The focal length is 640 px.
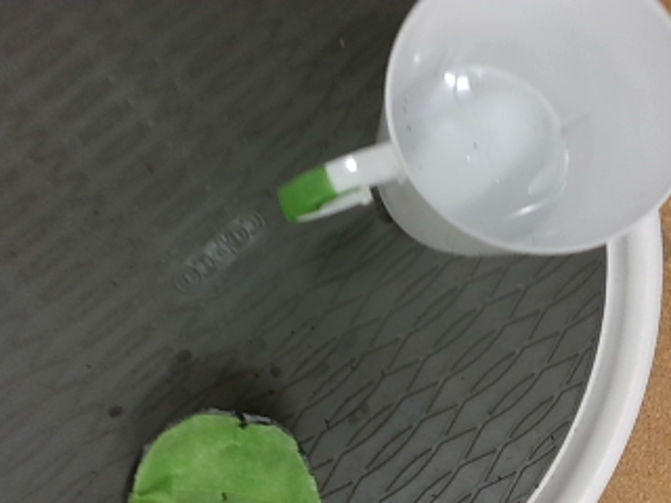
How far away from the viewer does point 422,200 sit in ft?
0.506

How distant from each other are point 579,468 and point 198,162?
16.5 centimetres

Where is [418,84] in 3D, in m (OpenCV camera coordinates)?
(0.024, -0.055, 0.214)

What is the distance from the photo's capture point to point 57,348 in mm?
213

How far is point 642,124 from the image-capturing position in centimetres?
16.8

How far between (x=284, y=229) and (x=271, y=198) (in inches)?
0.47

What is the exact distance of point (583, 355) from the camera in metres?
0.226

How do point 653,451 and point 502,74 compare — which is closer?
point 502,74

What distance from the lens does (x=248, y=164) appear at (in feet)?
0.736

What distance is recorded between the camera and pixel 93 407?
21.2 cm

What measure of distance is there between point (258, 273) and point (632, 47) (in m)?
0.131

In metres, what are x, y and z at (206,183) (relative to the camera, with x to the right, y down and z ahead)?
(-0.048, -0.023, 0.222)

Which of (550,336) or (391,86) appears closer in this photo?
(391,86)

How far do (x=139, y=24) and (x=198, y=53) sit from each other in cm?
2.2

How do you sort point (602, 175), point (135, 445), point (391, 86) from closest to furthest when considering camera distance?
point (391, 86) → point (602, 175) → point (135, 445)

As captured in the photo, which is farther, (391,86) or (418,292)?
(418,292)

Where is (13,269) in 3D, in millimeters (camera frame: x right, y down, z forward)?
(-110, 6, 214)

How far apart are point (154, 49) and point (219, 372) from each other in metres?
0.114

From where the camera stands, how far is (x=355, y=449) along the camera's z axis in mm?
218

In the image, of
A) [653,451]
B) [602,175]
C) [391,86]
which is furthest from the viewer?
[653,451]

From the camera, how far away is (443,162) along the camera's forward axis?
21.7 cm

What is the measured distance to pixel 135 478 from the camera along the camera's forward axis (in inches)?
6.82

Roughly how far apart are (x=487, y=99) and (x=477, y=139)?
1.4cm
